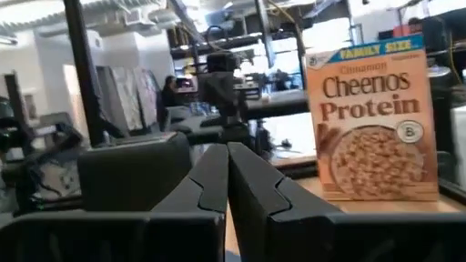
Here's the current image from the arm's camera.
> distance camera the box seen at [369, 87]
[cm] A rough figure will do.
55 cm
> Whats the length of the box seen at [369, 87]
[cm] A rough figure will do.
30 cm
